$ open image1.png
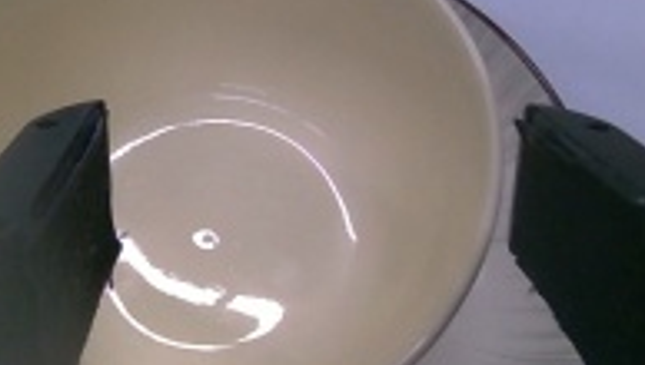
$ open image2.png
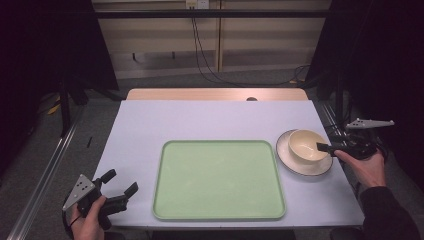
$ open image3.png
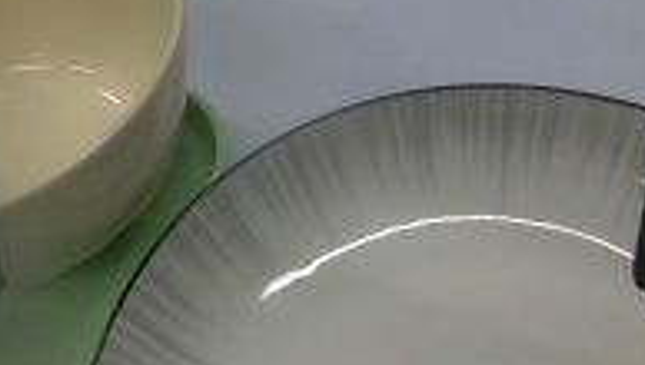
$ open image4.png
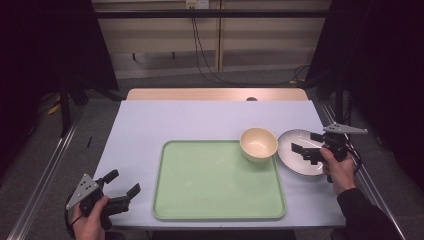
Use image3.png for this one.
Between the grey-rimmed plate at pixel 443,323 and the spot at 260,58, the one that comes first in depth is the grey-rimmed plate at pixel 443,323.
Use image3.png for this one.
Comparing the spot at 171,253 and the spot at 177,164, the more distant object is the spot at 177,164.
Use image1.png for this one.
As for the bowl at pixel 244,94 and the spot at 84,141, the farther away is the bowl at pixel 244,94.
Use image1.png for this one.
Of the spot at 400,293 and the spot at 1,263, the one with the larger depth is the spot at 400,293.
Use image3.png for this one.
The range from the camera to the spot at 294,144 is 192 mm.
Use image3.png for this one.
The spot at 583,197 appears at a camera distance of 197 mm.
